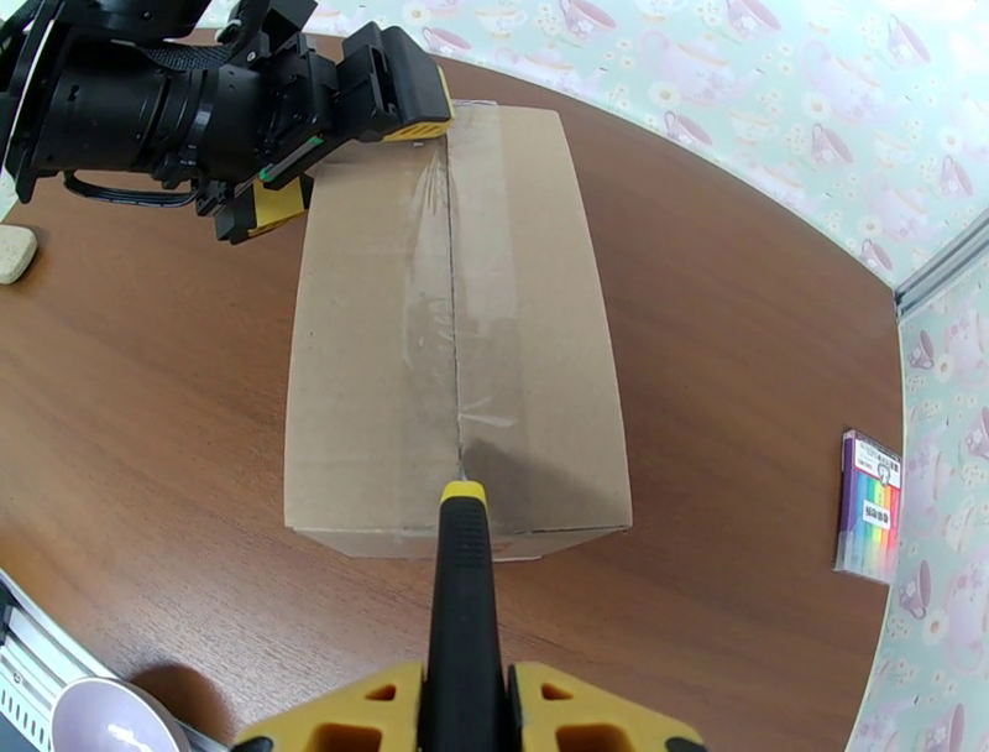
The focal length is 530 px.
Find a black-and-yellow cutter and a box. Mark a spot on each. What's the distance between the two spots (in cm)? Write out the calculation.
Black-and-yellow cutter: pixel (461, 709), depth ≈ 7.1 cm
Box: pixel (451, 343), depth ≈ 18.9 cm
Gap in the image plane ≈ 7.1 cm
Depth gap = 18.9 − 7.1 = 11.8 cm
Total distance = √(gap in the image plane² + depth gap²) = √(7.1² + 11.8²) = 13.8 cm
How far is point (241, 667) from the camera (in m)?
0.292
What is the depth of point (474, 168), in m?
0.222
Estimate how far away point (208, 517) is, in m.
0.321
